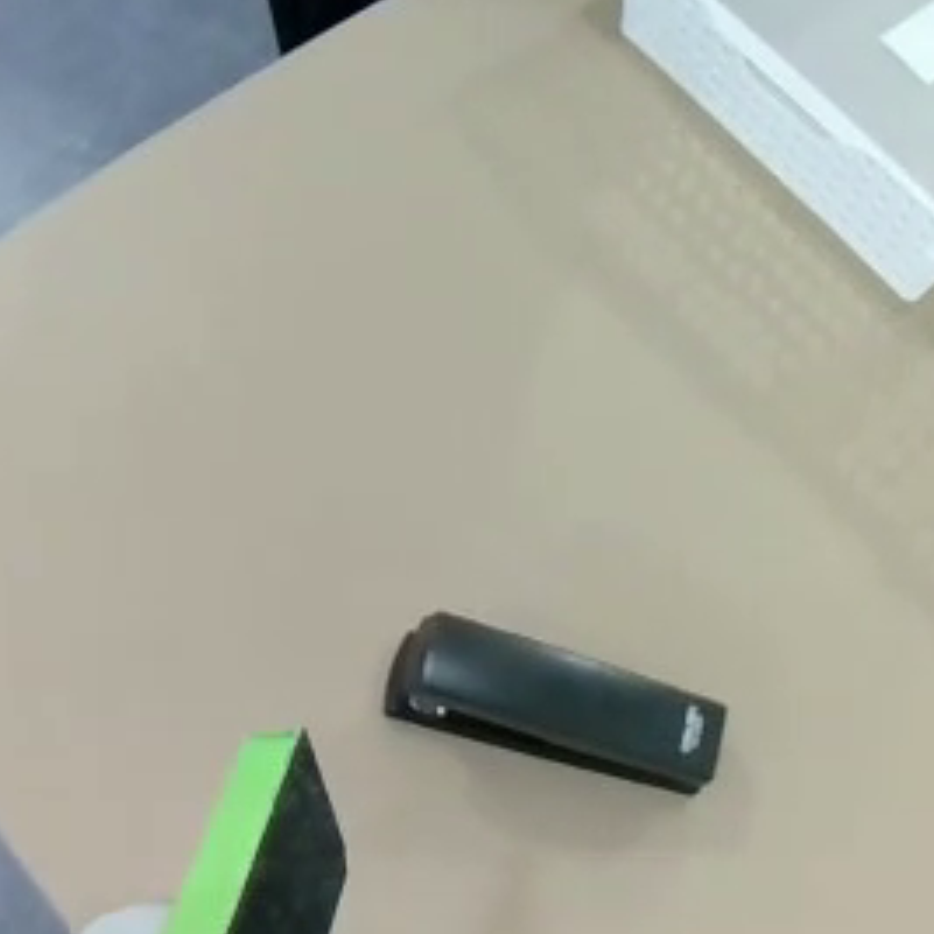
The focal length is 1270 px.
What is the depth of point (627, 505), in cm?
50.0
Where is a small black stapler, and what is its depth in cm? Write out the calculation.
Position in the image: (498, 687)
Edge pixels: (397, 659), (718, 746)
Span in pixels = sqrt((718 - 397)^2 + (746 - 659)^2) = 333 px
True span ≈ 11.5 cm
Depth = focal length * true span / span in pixels = 1270 * 11.5 / 333 = 43.9 cm
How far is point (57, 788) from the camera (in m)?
0.42
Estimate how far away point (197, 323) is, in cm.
50.7
